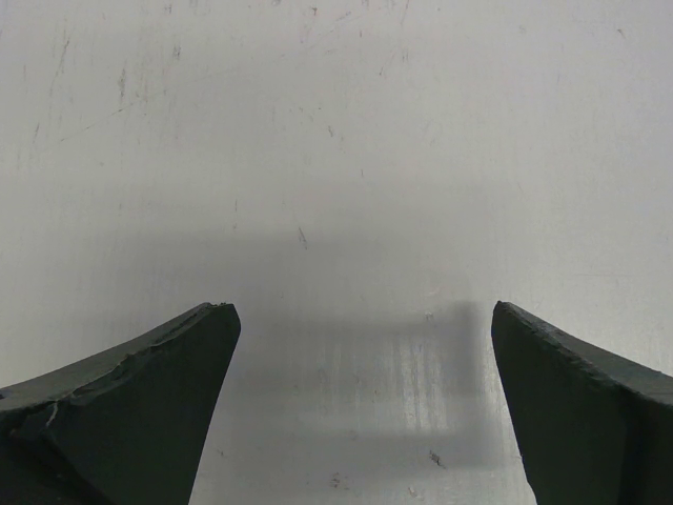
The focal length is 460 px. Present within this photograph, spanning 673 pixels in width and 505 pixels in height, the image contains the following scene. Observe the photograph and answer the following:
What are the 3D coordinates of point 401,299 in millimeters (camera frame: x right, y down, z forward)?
(24, 17, 167)

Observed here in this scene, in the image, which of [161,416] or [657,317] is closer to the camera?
[161,416]

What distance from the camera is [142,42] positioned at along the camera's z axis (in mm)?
201

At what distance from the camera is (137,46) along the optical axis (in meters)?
0.201

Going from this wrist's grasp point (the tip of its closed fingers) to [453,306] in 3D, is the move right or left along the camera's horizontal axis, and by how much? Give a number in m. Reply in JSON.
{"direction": "right", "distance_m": 0.036}

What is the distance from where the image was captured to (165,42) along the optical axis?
201 millimetres

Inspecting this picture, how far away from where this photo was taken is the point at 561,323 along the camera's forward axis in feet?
0.527

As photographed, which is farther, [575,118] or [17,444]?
[575,118]

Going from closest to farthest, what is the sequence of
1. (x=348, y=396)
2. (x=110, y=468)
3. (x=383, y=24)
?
(x=110, y=468)
(x=348, y=396)
(x=383, y=24)

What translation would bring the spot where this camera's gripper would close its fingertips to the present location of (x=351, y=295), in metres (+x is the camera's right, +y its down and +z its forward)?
(-0.002, -0.004, 0.020)

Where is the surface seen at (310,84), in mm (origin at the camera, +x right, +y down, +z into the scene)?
(-11, -71, 194)

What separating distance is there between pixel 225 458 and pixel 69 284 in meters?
0.085

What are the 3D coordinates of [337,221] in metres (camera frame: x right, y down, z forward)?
(0.000, -0.012, 0.177)

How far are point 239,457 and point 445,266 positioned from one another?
0.098 metres

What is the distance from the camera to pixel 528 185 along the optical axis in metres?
0.178

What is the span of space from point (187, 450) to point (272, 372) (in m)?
0.049

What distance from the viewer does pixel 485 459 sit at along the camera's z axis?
0.492ft

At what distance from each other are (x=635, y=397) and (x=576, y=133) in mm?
143

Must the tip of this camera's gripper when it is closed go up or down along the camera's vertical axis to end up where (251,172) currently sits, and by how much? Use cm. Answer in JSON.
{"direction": "up", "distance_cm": 5.1}

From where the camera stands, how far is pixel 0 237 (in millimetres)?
178

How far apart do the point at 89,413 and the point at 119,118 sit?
15.0 centimetres

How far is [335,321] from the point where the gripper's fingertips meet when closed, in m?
0.019

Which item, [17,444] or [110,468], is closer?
[17,444]

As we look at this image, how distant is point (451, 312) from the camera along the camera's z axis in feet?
0.538

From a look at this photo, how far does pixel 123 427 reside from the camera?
0.278 feet

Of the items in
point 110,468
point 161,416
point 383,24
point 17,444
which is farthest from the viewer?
point 383,24

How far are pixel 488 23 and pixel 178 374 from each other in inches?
7.48
